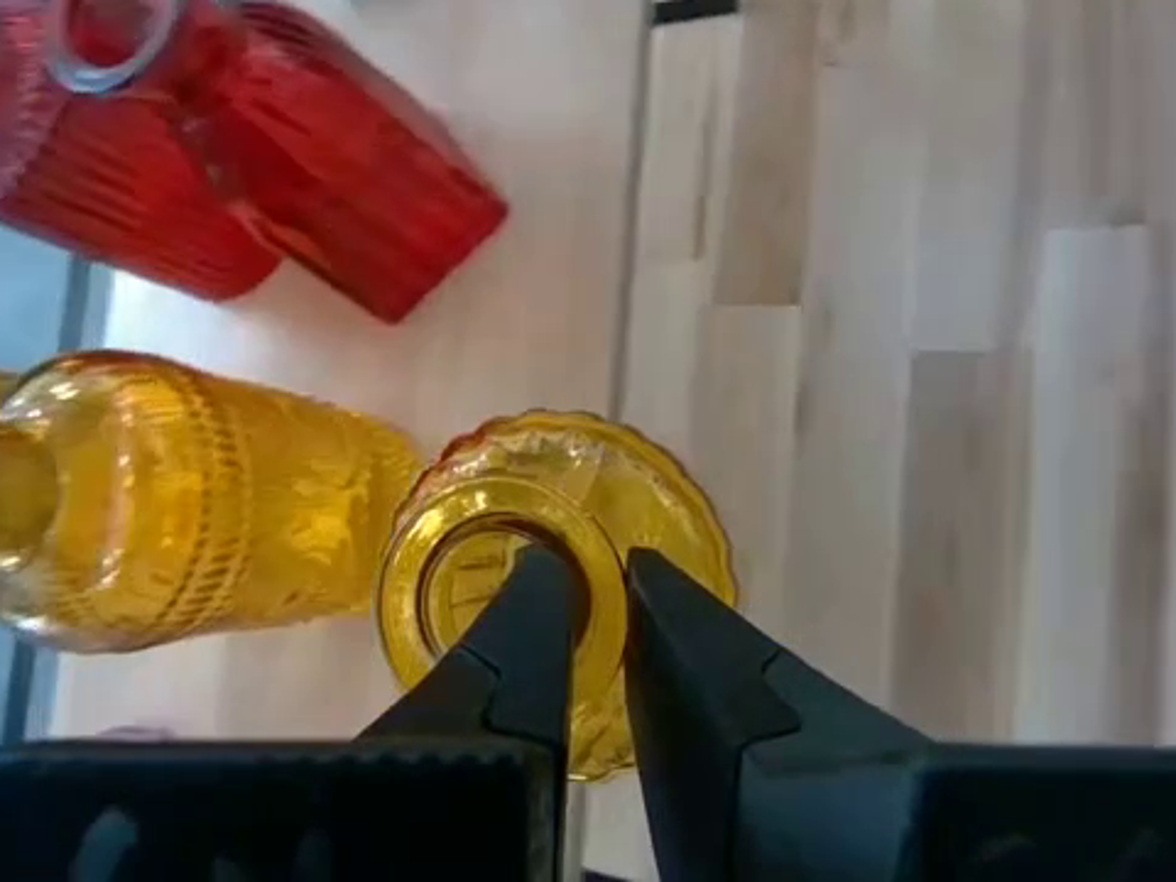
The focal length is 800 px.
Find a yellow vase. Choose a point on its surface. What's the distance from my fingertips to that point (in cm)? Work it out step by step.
Where the fingertips would meet: pixel (605, 587), depth ≈ 11.0 cm
Yellow vase: pixel (160, 505), depth ≈ 15.6 cm
Ahead = object depth - fingertip depth = 15.6 - 11.0 = 4.6 cm
Right of the fingertips ≈ -8.3 cm
Down from the fingertips ≈ -0.8 cm
Straight-line distance = √(ahead² + right² + down²) = √(4.6² + (-8.3)² + (-0.8)²) = 9.5 cm
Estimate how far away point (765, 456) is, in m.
0.341
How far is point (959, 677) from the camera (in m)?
0.304
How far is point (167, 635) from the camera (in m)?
0.164
